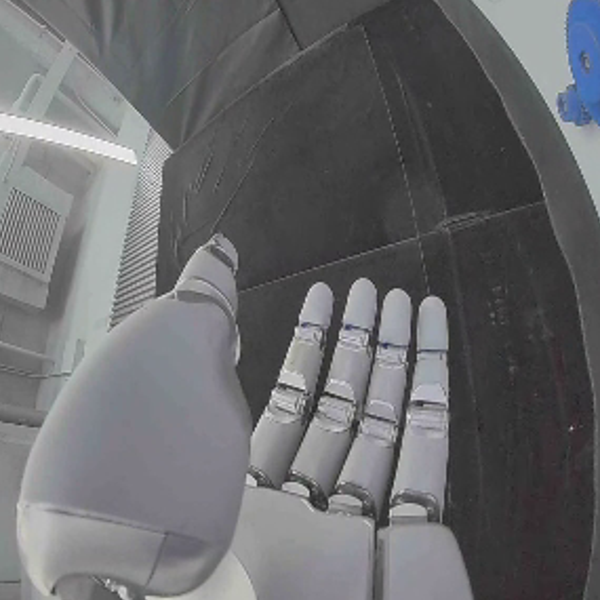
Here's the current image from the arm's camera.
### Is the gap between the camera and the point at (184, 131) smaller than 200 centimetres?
yes

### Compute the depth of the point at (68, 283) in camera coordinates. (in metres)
approx. 1.739 metres

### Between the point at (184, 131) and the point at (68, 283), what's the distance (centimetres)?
approx. 144.7 centimetres

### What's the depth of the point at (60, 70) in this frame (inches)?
approx. 58.2 inches

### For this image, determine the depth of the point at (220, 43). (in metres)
approx. 0.936 metres

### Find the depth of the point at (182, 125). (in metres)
approx. 1.195 metres

